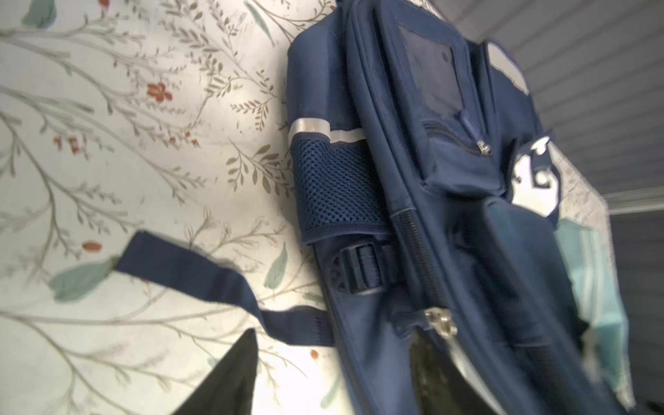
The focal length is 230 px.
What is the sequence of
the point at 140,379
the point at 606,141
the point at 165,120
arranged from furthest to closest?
the point at 606,141 > the point at 165,120 > the point at 140,379

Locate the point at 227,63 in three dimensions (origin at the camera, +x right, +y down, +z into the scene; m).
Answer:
(-0.086, -0.110, 0.191)

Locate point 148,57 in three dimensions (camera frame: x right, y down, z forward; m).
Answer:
(-0.129, -0.098, 0.163)

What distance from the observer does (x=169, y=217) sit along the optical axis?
0.507ft

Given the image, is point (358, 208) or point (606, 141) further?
point (606, 141)

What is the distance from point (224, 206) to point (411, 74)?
0.17m

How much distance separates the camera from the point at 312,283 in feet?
0.64

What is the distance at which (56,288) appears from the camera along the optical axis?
0.12 m

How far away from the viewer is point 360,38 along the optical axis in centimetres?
17.6

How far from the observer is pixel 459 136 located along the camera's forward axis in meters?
0.20

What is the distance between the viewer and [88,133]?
5.57 inches

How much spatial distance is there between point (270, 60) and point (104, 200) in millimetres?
162

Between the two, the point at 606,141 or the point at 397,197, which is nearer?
the point at 397,197

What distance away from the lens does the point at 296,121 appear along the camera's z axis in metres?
0.16

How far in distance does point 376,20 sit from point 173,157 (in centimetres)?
18.2

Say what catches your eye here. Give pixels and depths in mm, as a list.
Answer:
- zip slider (439, 322): 122 mm
- loose strap (201, 277): 157 mm

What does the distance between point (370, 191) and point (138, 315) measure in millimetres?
158

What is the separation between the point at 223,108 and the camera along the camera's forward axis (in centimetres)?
18.3
